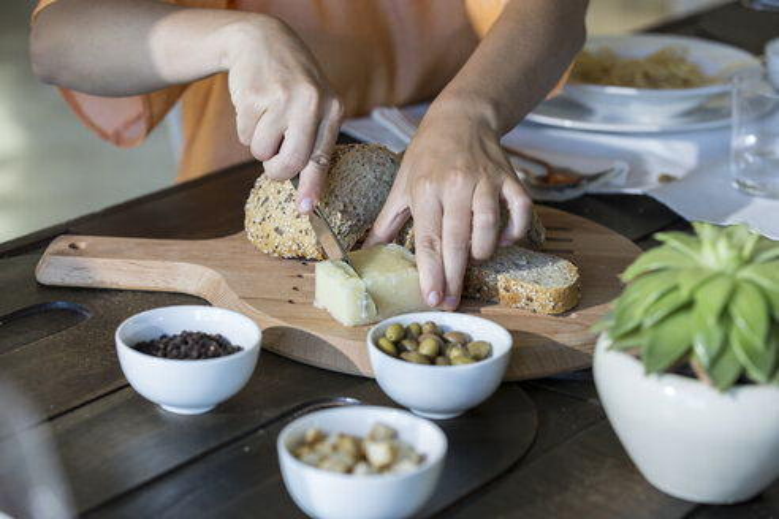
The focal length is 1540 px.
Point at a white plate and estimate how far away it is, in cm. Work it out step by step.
Pixel: (649, 100)
Edge pixels: (528, 117), (759, 64)
Size in the image = √((759 - 528)² + (117 - 64)²) = 237 px
Real size ≈ 24.8 cm
Depth = focal length × real size / size in the image = 1540 × 24.8 / 237 = 161.1 cm
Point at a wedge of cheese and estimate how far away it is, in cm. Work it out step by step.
Pixel: (371, 285)
Edge pixels: (315, 295), (418, 277)
Size in the image = √((418 - 315)² + (295 - 277)²) = 105 px
Real size ≈ 7.8 cm
Depth = focal length × real size / size in the image = 1540 × 7.8 / 105 = 114.4 cm
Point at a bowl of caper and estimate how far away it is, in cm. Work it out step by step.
Pixel: (439, 361)
Edge pixels: (369, 358), (507, 361)
Size in the image = √((507 - 369)² + (361 - 358)²) = 138 px
Real size ≈ 9.2 cm
Depth = focal length × real size / size in the image = 1540 × 9.2 / 138 = 102.7 cm
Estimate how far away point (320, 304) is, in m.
1.171
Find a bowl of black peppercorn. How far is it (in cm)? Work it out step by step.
Pixel: (187, 355)
Edge pixels: (119, 356), (258, 353)
Size in the image = √((258 - 119)² + (356 - 353)²) = 139 px
Real size ≈ 9.4 cm
Depth = focal length × real size / size in the image = 1540 × 9.4 / 139 = 104.1 cm
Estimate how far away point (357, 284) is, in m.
1.129
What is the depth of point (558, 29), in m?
1.433
